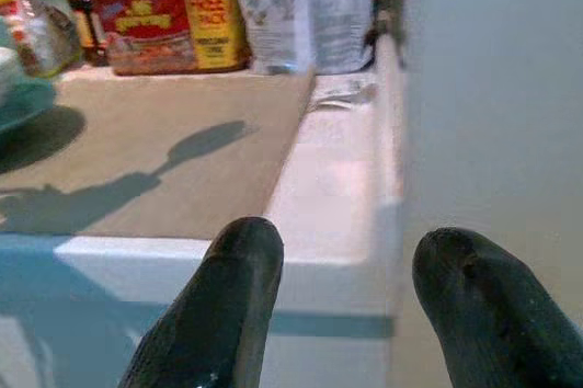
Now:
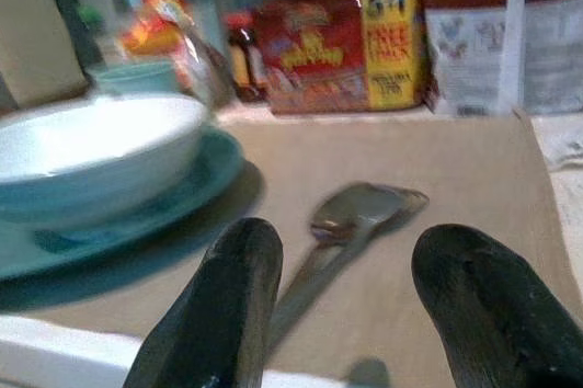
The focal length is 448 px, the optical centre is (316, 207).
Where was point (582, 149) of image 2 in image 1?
[331, 94]
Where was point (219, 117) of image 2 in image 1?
[63, 77]
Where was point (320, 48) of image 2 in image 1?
[149, 13]
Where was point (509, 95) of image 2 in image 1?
[304, 58]
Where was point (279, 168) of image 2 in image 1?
[102, 114]
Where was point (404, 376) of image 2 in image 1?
[138, 231]
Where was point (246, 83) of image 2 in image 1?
[90, 46]
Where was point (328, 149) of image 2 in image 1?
[149, 100]
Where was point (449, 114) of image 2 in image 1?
[262, 73]
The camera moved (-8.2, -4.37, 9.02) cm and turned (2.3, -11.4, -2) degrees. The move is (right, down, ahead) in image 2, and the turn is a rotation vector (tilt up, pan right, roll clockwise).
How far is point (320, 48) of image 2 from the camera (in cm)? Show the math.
Match in image 1: (149, 13)
Lens distortion: small
Corrected for the turn = (149, 13) rotated by (-2.3, 11.4, 2) degrees = (252, 39)
Disparity in x = 252 - 320 = -68 px
Pixels from centre = 252 - 316 = -64 px
Depth = (focal length · move right - pixels from centre · move ahead) / disparity = (448 · (-8.2) - (-64) · 9.02) / (-68) = (-3673.6 - (-577.28)) / (-68) = -3096.32 / (-68) = 45.5 cm
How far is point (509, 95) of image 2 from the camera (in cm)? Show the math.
Match in image 1: (304, 58)
Lens distortion: small
Corrected for the turn = (304, 58) rotated by (-2.3, 11.4, 2) degrees = (398, 77)
Disparity in x = 398 - 509 = -111 px
Pixels from centre = 398 - 316 = 82 px
Depth = (focal length · move right - pixels from centre · move ahead) / disparity = (448 · (-8.2) - 82 · 9.02) / (-111) = (-3673.6 - 739.64) / (-111) = -4413.24 / (-111) = 39.8 cm
